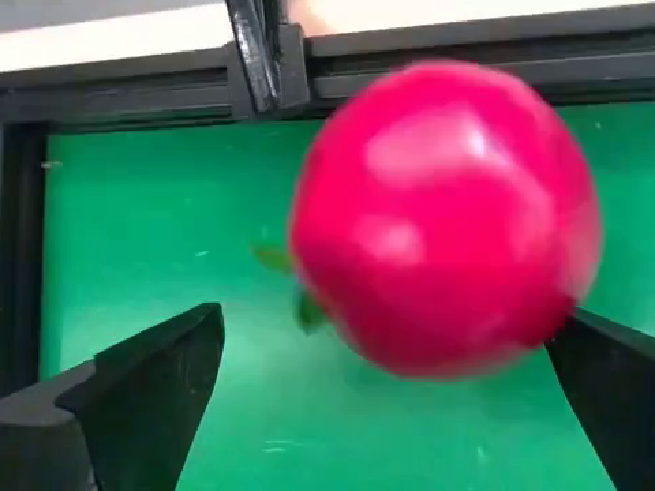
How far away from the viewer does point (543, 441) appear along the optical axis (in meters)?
0.126

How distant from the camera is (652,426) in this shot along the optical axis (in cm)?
7.2

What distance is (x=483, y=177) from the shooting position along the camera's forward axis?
80mm

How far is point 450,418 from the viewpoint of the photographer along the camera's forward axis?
0.441ft

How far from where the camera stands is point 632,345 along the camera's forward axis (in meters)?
0.078

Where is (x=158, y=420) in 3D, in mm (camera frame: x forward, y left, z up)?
(79, 30, -31)

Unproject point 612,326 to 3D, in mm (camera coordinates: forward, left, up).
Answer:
(87, -58, -17)

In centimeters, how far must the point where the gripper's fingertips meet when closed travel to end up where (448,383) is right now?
4.1

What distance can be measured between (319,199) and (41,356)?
0.510 ft

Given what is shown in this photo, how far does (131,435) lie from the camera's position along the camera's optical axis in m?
0.071

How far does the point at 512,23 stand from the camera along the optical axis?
118mm

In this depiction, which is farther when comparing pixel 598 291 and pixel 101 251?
pixel 101 251

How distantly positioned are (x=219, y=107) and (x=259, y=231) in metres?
0.043

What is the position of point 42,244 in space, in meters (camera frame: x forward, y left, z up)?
(0.184, 0.115, 0.000)

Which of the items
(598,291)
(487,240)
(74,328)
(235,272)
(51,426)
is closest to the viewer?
(51,426)

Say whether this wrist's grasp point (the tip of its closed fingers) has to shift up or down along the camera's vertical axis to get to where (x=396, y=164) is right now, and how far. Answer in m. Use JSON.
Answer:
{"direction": "up", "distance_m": 0.036}

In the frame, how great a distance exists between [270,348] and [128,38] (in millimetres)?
125

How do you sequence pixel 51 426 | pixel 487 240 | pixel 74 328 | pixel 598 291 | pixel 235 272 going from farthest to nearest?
1. pixel 74 328
2. pixel 235 272
3. pixel 598 291
4. pixel 487 240
5. pixel 51 426

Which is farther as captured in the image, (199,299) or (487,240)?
(199,299)

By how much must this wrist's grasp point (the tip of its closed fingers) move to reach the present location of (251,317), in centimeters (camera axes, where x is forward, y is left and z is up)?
(4.7, 4.2, -0.5)

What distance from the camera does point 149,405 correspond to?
0.076 metres

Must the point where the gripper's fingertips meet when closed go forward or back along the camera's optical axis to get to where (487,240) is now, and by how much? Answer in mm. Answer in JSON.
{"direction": "back", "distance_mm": 30}

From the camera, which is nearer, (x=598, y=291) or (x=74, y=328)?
(x=598, y=291)

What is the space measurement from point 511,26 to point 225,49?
8.2 cm

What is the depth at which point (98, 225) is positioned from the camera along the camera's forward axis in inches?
6.95

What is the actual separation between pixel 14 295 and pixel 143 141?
7.8 centimetres

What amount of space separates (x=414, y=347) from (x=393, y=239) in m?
0.022
